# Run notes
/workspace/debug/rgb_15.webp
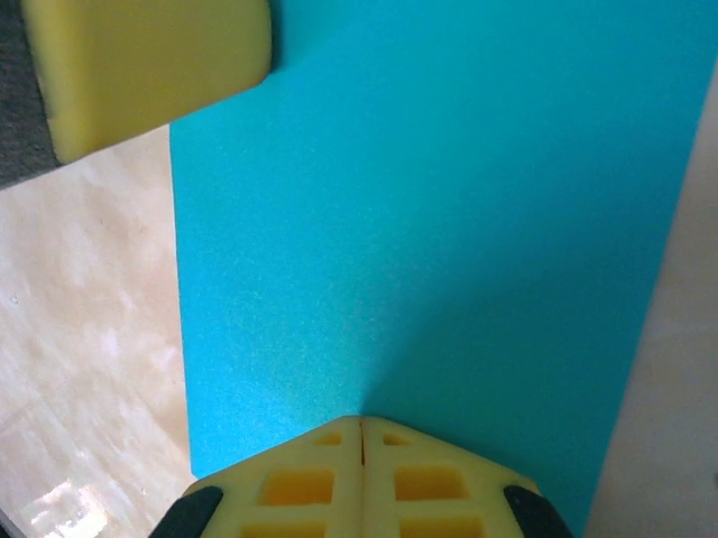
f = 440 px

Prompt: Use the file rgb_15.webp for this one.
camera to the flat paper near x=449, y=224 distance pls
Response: 2.8in

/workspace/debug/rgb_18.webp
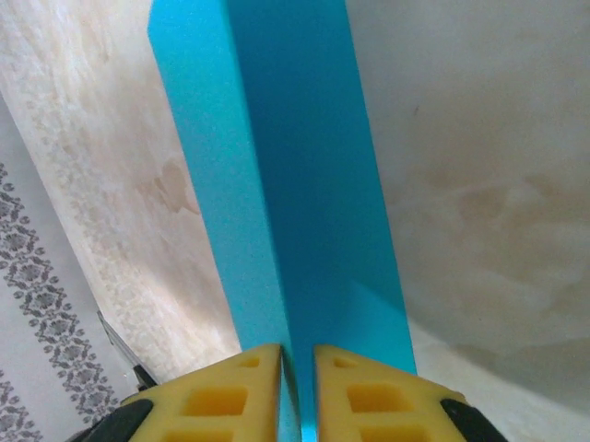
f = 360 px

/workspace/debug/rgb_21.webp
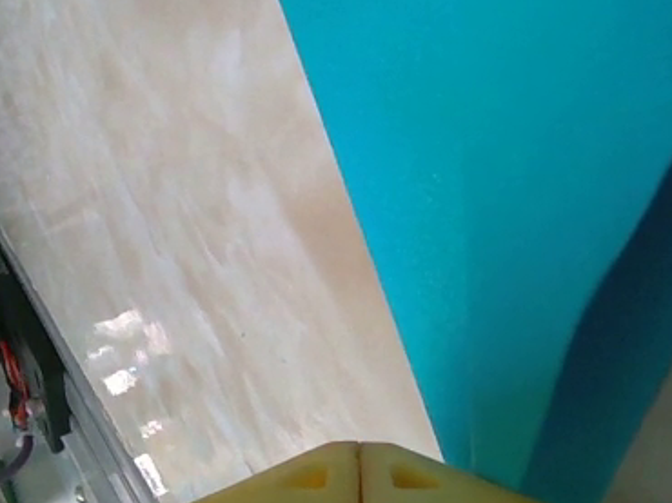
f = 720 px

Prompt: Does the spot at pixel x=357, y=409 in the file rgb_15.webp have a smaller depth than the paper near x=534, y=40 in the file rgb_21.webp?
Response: no

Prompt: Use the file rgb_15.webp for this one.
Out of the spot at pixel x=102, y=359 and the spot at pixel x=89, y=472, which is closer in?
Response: the spot at pixel x=102, y=359

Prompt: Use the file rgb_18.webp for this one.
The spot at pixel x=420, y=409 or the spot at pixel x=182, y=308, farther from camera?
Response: the spot at pixel x=182, y=308

